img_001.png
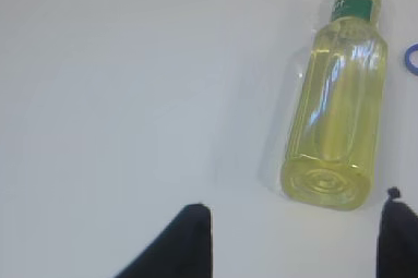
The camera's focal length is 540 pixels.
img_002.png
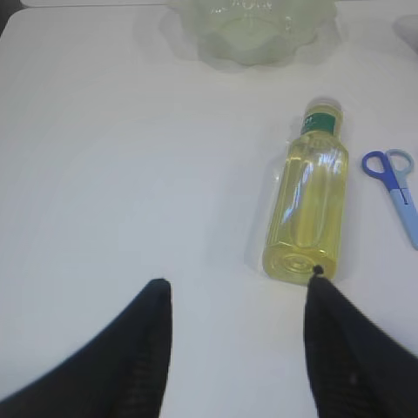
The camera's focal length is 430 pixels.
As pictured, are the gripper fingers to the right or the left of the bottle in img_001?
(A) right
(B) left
B
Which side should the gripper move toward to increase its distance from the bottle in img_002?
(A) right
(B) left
B
